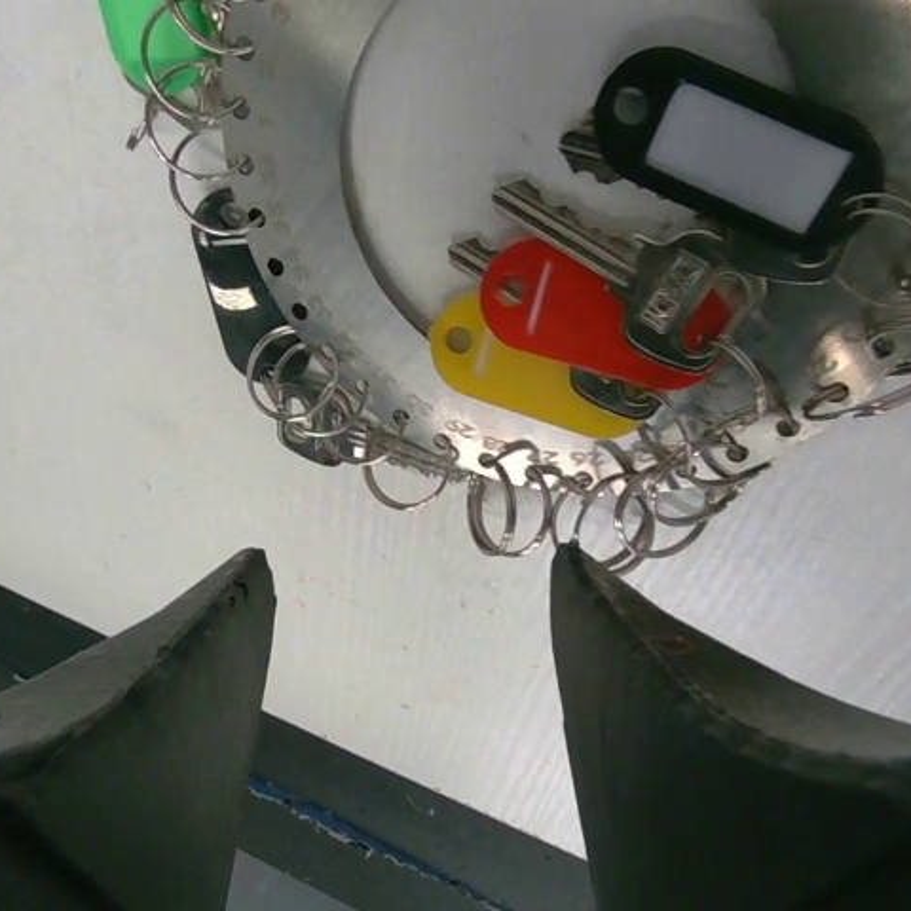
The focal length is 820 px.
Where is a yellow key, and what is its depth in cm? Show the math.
Location: (507, 378)
Edge pixels: (437, 319), (581, 433)
Size in pixels = sqrt((581 - 437)**2 + (433 - 319)**2) = 184 px
Physical size ~ 3.9 cm
Distance = focal length * physical size / size in pixels = 820 * 3.9 / 184 = 17.4 cm
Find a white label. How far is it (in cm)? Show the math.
Location: (743, 156)
Edge pixels: (662, 121), (827, 195)
Size in pixels = sqrt((827 - 662)**2 + (195 - 121)**2) = 181 px
Physical size ~ 2.9 cm
Distance = focal length * physical size / size in pixels = 820 * 2.9 / 181 = 13.1 cm
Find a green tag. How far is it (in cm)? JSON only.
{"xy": [171, 48], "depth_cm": 16.2}
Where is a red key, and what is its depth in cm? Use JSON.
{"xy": [553, 308], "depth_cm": 15.9}
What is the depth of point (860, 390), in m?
0.147
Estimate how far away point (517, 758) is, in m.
0.260
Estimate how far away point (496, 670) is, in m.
0.239
